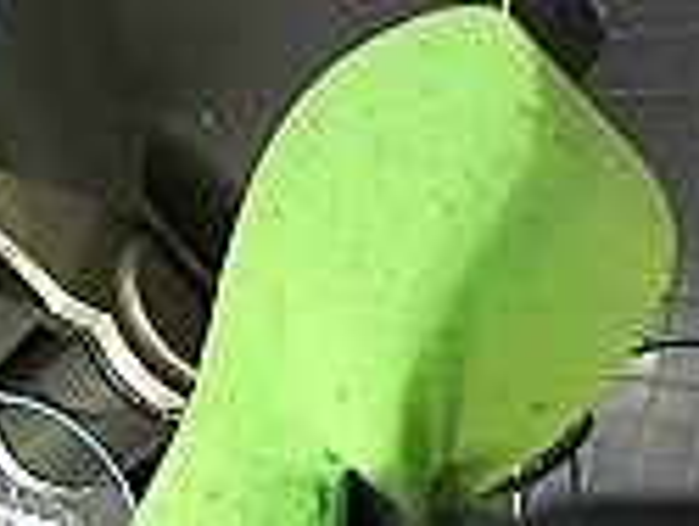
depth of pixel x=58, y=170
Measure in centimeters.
38.0 cm
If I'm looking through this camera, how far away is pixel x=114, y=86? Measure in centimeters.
32.0 cm
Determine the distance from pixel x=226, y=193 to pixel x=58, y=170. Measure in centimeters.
19.1 cm
